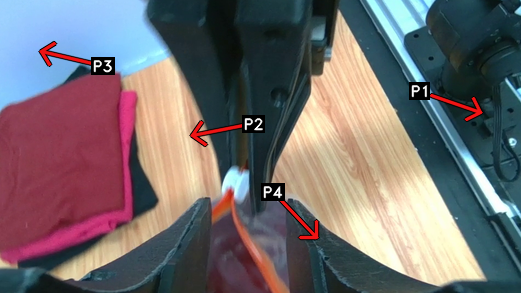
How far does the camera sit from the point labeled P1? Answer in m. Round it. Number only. 0.41
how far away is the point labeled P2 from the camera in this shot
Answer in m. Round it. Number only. 0.51
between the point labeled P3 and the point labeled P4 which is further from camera point labeled P3
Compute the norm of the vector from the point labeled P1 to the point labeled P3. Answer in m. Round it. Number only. 0.65
